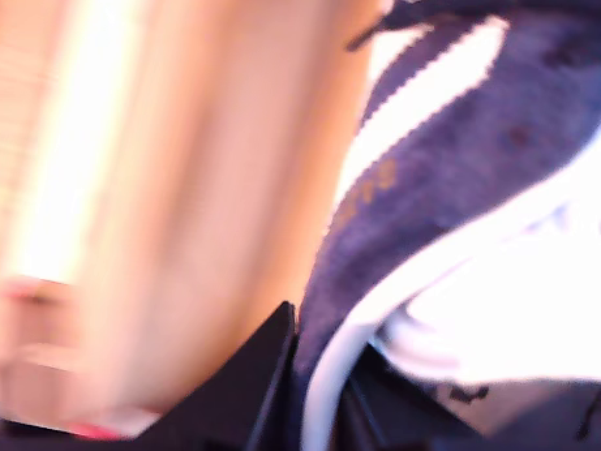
Looking at the spot at pixel [56, 153] and the spot at pixel [261, 141], the camera sits closer to the spot at pixel [261, 141].
The spot at pixel [260, 282] lies at roughly 38 centimetres from the camera.
For the spot at pixel [65, 245] versus the spot at pixel [38, 390], the deeper object is the spot at pixel [65, 245].
